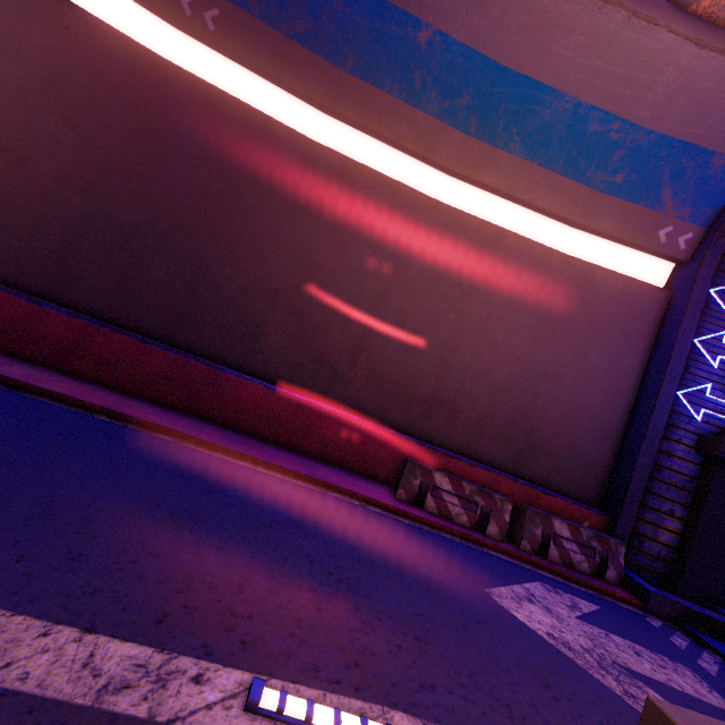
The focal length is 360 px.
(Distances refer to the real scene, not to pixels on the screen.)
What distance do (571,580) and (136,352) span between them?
10440 millimetres

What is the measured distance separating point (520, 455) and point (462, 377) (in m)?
2.61

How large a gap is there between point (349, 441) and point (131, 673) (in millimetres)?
6872

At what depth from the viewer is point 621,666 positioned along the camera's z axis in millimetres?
4648

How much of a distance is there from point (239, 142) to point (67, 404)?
23.4ft

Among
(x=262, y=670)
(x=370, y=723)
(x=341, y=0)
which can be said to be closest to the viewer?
(x=370, y=723)

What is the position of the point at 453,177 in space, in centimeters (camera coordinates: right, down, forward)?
(257, -523, 1023)

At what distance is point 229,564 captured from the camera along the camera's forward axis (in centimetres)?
362

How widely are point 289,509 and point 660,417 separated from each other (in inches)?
365

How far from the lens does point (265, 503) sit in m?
5.43

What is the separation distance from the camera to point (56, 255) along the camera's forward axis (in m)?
8.15

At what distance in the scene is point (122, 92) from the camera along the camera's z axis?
27.5 feet

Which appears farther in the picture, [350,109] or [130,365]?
[350,109]

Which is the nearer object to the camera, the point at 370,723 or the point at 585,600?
the point at 370,723

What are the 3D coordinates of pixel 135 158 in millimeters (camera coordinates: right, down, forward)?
(-5336, -4803, 8516)

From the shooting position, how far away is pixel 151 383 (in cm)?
819

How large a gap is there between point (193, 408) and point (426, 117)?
9.32 metres

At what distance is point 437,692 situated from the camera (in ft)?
9.82

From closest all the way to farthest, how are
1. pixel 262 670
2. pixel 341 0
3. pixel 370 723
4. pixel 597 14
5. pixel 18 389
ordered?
pixel 370 723 < pixel 262 670 < pixel 18 389 < pixel 597 14 < pixel 341 0

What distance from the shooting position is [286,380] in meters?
9.32

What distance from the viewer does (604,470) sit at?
9.70 meters

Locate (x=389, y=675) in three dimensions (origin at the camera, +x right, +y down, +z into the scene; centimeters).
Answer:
(22, 257, 297)

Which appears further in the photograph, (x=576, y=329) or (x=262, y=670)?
(x=576, y=329)
